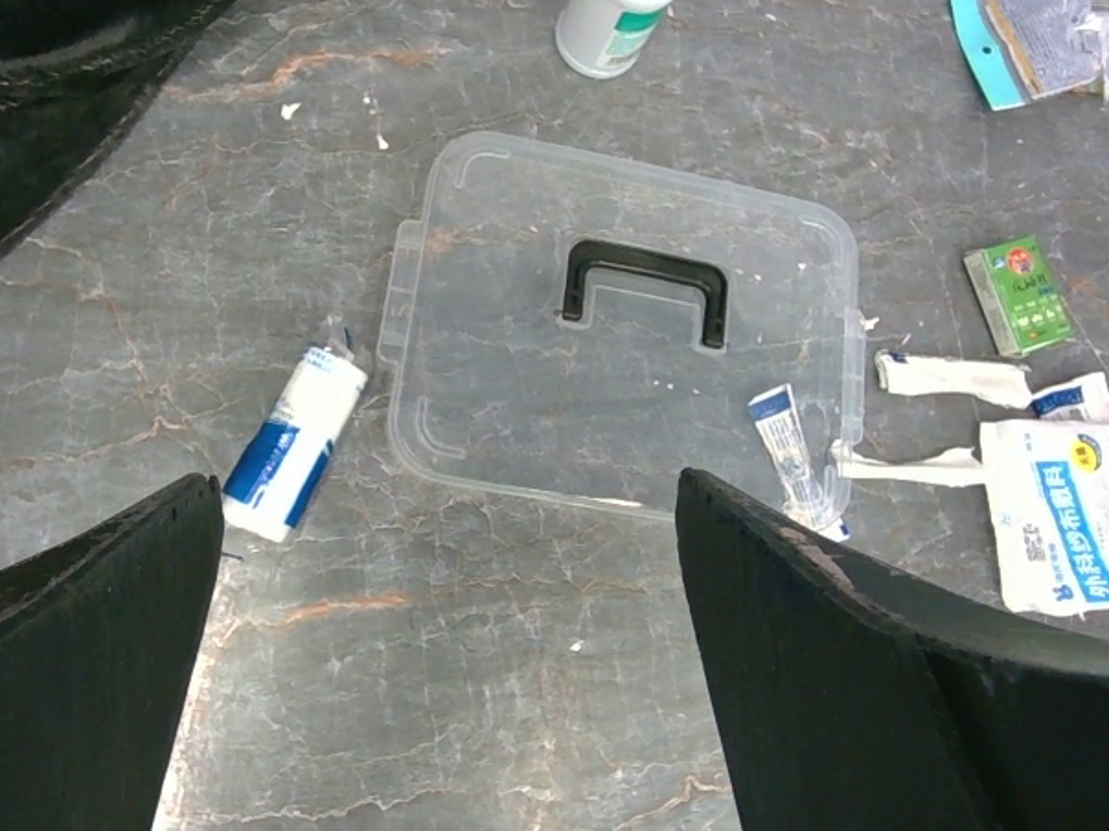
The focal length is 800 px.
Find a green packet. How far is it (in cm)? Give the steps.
Pixel: (1014, 289)
Opposite edges: (999, 246), (1039, 348)
Size in the image = √((1039 − 999)² + (348 − 246)²) = 110 px
Real size ≈ 5.7 cm
Depth = focal length × real size ÷ size in the image = 800 × 5.7 ÷ 110 = 41.5 cm
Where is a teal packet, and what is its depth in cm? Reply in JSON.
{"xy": [1036, 35], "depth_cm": 44.9}
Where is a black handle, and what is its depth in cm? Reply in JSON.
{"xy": [596, 252], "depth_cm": 37.1}
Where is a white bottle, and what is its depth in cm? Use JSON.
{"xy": [613, 30], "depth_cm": 37.7}
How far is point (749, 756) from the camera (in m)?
0.113
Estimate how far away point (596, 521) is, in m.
0.373
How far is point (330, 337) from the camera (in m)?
0.365
